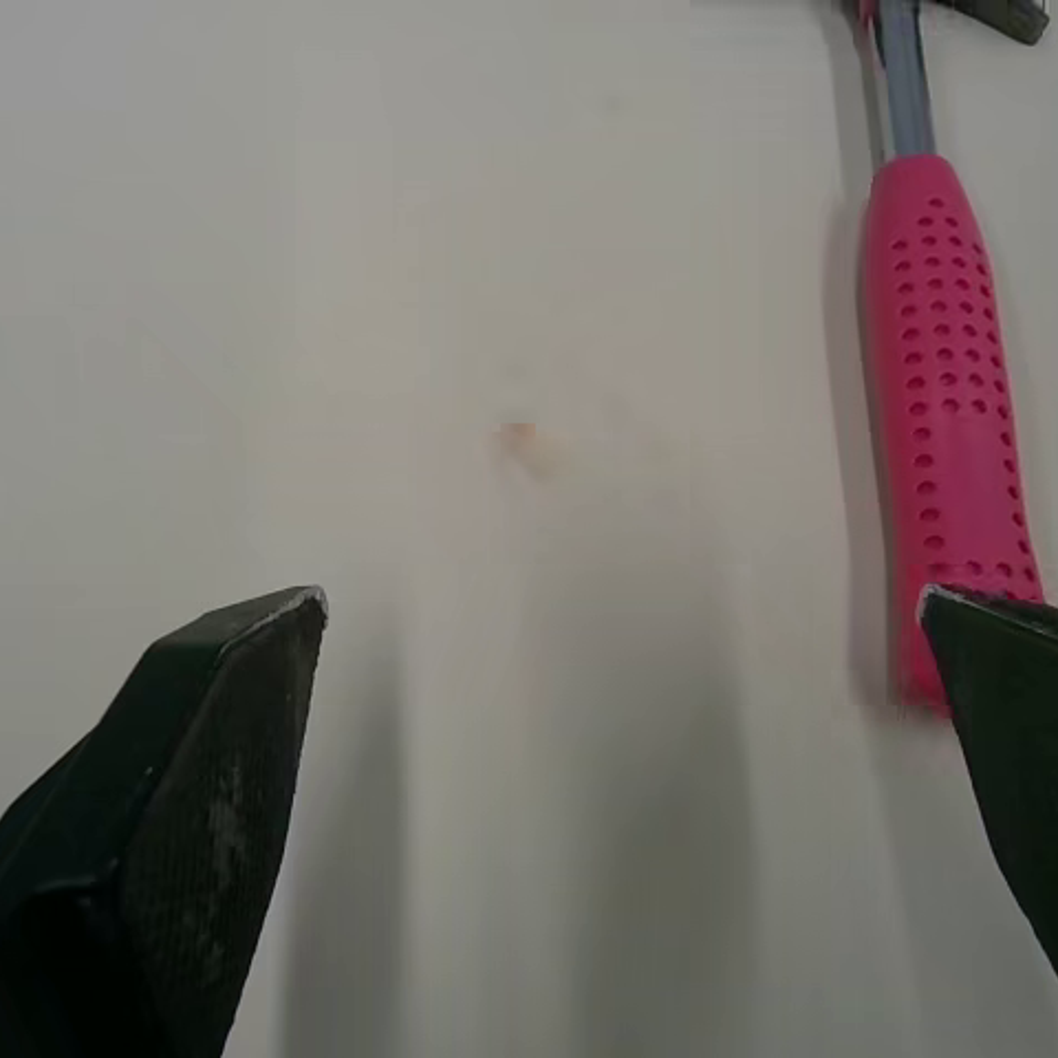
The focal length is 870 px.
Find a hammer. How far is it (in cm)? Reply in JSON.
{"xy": [948, 446], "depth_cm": 13.9}
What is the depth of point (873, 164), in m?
0.173
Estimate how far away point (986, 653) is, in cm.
8.7
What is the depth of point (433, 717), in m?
0.130
